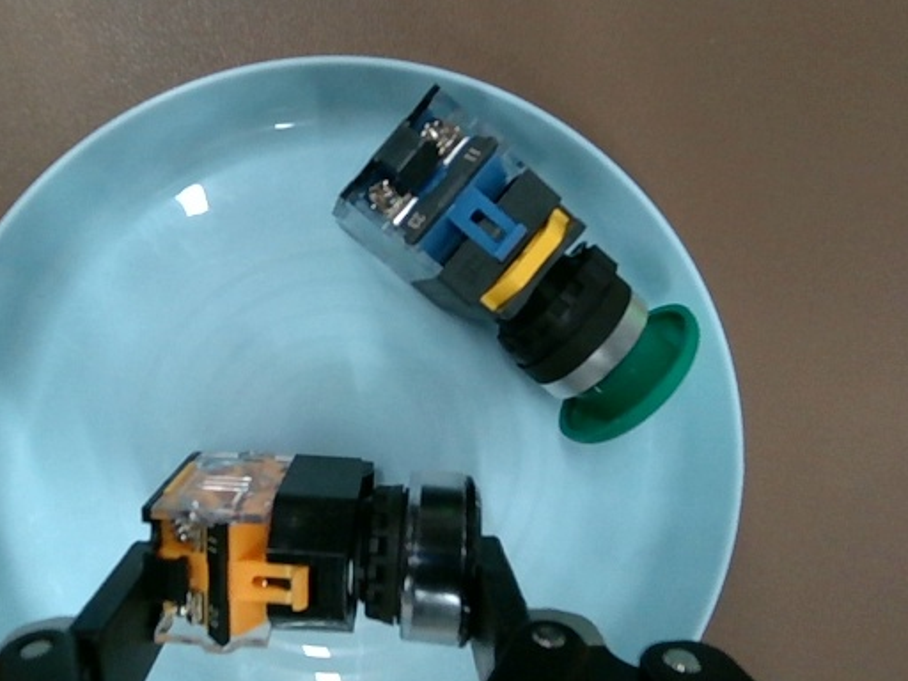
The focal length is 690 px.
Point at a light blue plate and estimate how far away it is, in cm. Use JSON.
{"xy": [54, 352], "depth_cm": 16.4}
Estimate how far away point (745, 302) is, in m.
0.18
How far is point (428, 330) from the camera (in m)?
0.17
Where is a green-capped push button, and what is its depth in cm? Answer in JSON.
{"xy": [525, 272], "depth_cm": 13.3}
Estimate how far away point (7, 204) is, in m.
0.16
